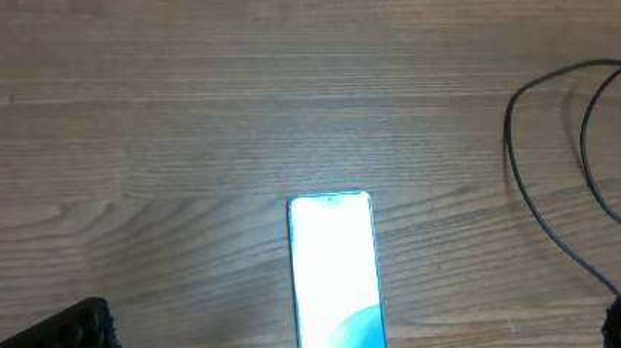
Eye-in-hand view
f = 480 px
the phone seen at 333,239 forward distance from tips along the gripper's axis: 28 cm
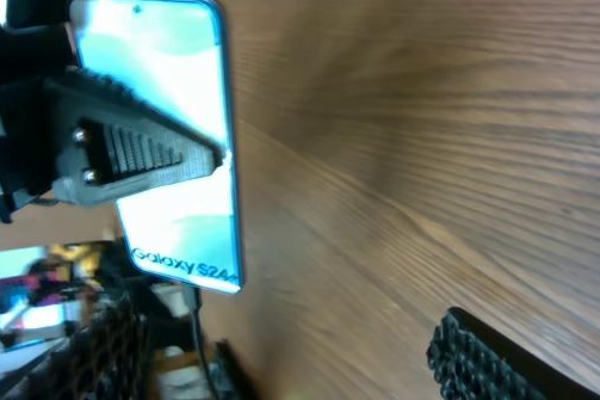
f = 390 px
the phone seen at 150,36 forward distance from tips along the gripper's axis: 10 cm
